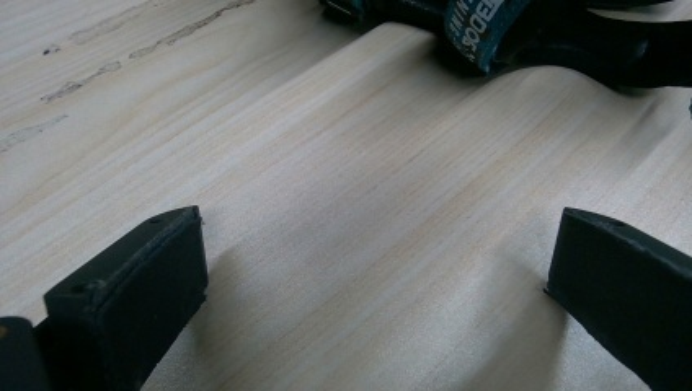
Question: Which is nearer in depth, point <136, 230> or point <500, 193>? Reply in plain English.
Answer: Point <136, 230> is the nearer one.

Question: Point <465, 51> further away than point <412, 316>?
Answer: Yes

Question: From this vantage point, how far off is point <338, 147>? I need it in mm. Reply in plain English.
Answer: Looks like 121 mm.

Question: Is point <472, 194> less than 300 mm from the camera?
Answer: Yes

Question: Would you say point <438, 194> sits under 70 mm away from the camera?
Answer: No

